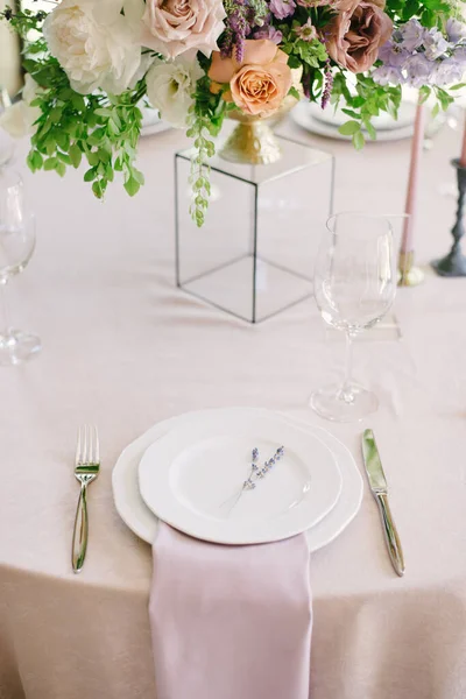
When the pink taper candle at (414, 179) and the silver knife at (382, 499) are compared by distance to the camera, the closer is the silver knife.
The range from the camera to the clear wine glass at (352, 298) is 1.53 meters.
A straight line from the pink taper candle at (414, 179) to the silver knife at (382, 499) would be 0.56 meters long.
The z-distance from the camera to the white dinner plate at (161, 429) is 1.51 meters.
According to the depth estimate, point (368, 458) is 1.48 meters from the camera.
